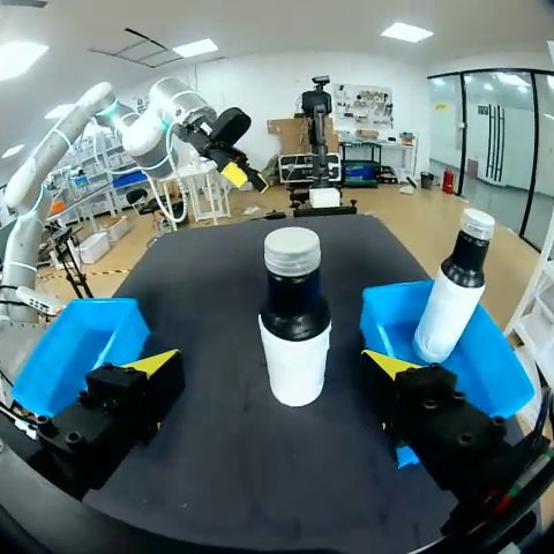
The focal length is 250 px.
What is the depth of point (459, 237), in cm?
20.2
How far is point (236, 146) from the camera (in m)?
3.731
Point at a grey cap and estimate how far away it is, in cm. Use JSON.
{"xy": [291, 247], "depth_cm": 16.3}
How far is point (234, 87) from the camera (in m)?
3.193
